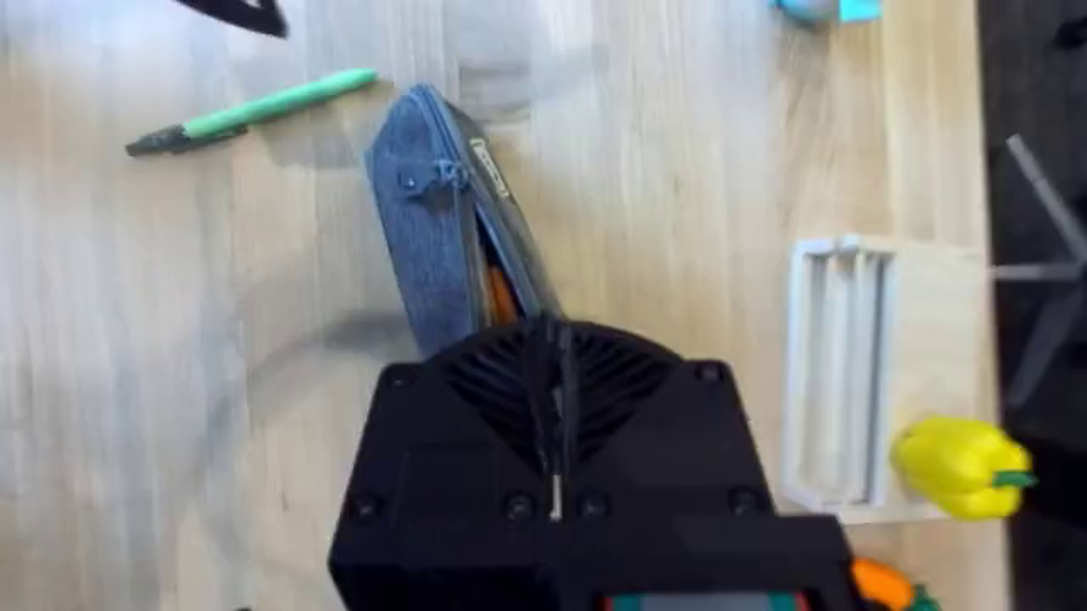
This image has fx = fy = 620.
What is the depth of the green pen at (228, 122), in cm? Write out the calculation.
Actual size ≈ 14.8 cm
Edges: (129, 154), (375, 76)
Size in pixels = √((375 - 129)² + (154 - 76)²) = 258 px
Distance = focal length × actual size / size in pixels = 620 × 14.8 / 258 = 35.6 cm
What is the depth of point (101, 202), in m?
0.357
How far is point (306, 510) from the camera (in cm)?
37.7
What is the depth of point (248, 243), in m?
0.373
